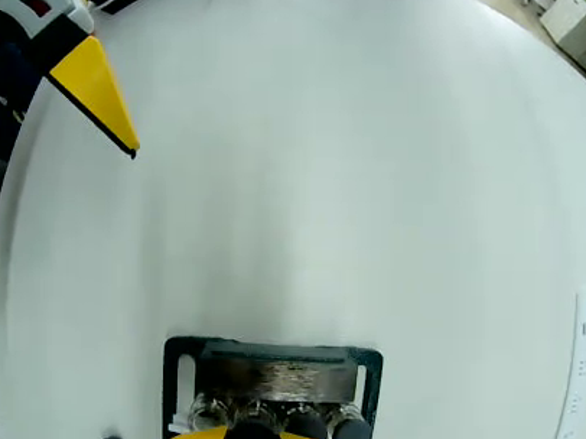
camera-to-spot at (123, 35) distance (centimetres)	23.6
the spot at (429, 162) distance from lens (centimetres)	22.3
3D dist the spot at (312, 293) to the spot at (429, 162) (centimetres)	13.9
